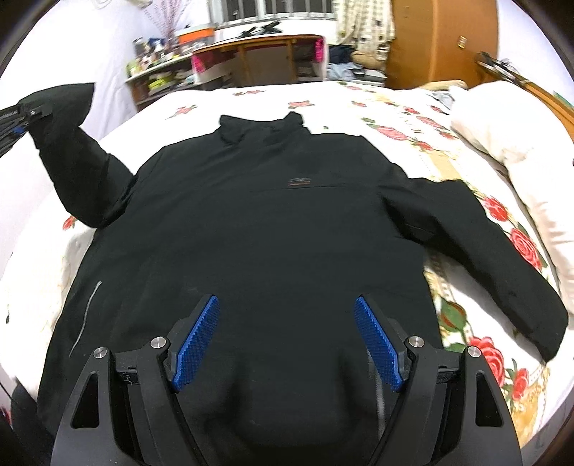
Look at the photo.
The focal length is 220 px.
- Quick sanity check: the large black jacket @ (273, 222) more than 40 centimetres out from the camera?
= No
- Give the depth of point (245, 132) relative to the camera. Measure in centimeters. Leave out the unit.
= 41.3
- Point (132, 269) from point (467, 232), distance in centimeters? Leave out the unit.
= 44.1
